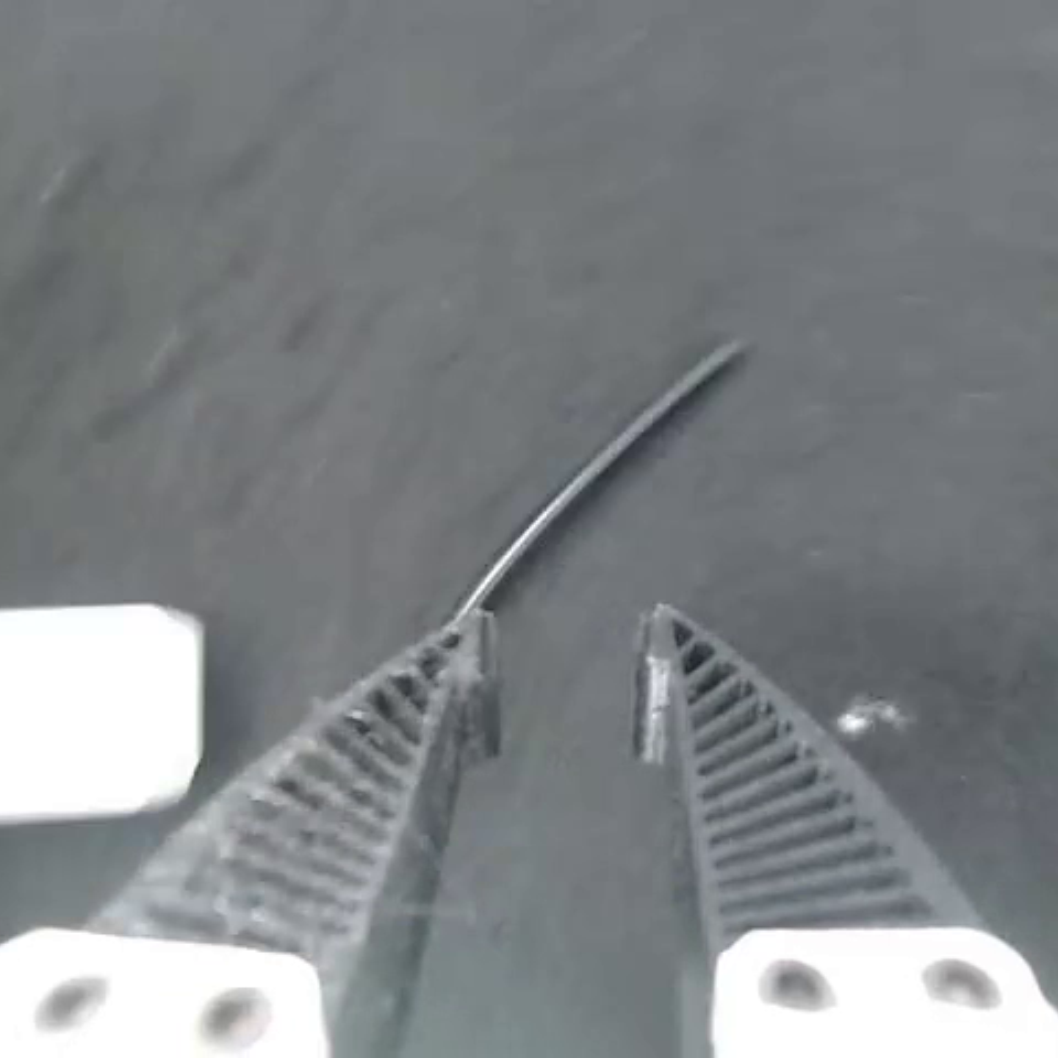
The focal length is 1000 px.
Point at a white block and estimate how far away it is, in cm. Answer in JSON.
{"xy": [16, 715], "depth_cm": 16.4}
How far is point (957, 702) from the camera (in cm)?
18.5
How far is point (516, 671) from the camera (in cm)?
18.4
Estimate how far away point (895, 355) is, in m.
0.201
